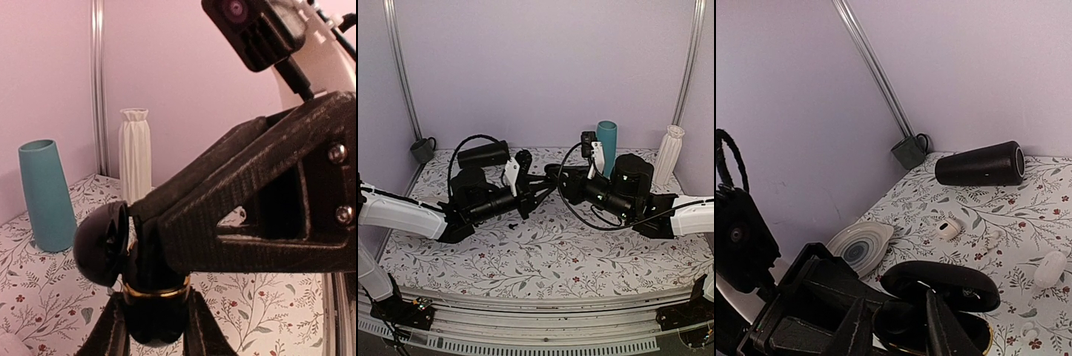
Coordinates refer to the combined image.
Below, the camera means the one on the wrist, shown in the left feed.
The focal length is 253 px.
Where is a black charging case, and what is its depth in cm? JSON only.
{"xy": [101, 245], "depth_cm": 6.9}
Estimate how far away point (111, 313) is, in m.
0.07
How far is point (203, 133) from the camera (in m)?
0.68
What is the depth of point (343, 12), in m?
0.40
